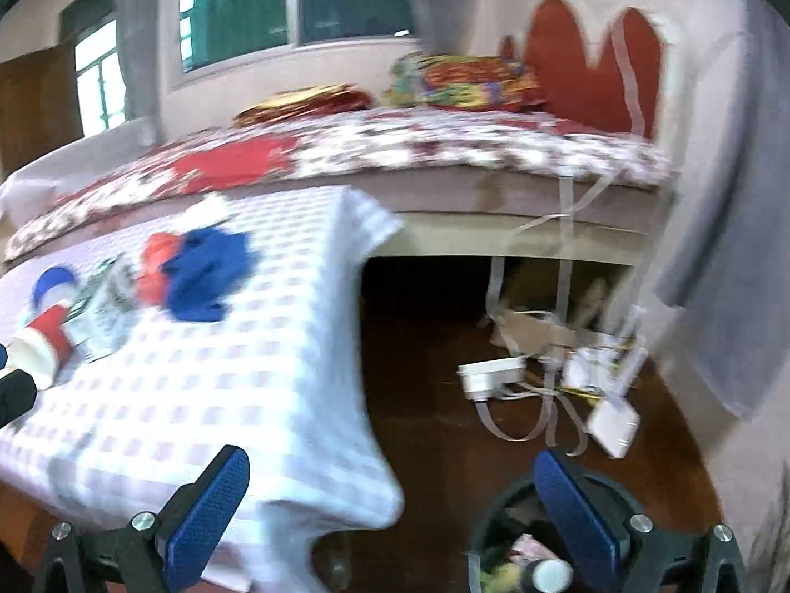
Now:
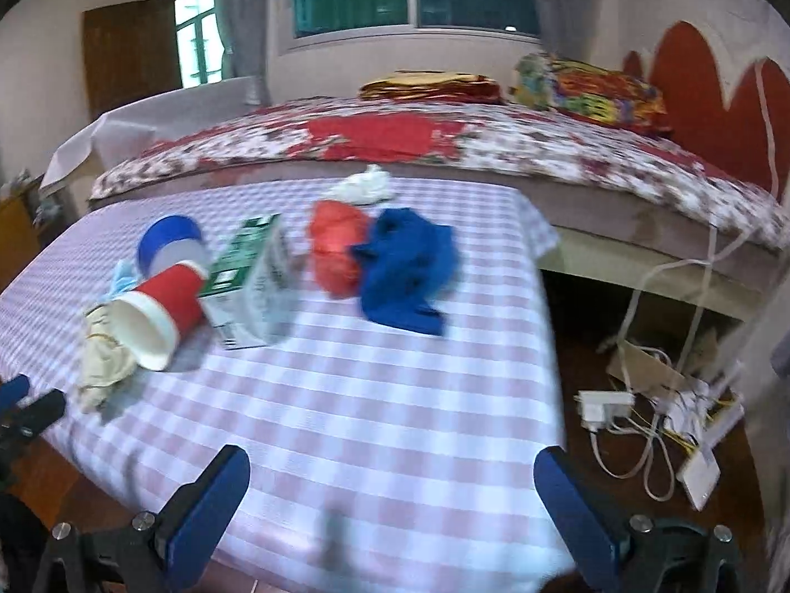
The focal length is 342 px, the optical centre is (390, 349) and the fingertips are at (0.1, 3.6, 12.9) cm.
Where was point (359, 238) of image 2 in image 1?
[171, 258]
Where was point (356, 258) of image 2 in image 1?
[166, 274]
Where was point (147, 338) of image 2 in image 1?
[36, 363]
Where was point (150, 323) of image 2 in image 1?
[35, 350]
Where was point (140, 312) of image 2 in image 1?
[27, 343]
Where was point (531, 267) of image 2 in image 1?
[326, 252]
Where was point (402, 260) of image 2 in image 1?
[196, 268]
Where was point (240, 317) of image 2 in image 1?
[91, 334]
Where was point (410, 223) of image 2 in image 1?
[209, 237]
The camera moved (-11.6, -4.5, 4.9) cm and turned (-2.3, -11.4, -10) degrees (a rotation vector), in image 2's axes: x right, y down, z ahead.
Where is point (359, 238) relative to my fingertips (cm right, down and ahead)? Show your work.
Same point in image 1: (171, 258)
Lens distortion: too large to triangulate
Depth by eye ≈ 26.6 cm
Right of the camera ≈ -2.5 cm
Down from the camera ≈ -9.0 cm
Offset = (right, down, depth) − fingertips = (-2.5, -9.0, 26.6) − (0.1, 3.6, 12.9) = (-2.6, -12.6, 13.7) cm
Is that point where the fingertips would close? no
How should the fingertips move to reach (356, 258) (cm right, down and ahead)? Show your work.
Same point in image 1: (166, 274)
Lens distortion: too large to triangulate
Depth by eye ≈ 25.5 cm
Right of the camera ≈ -2.6 cm
Down from the camera ≈ -7.0 cm
Offset = (right, down, depth) − fingertips = (-2.6, -7.0, 25.5) − (0.1, 3.6, 12.9) = (-2.7, -10.6, 12.6) cm
Is that point where the fingertips would close? no
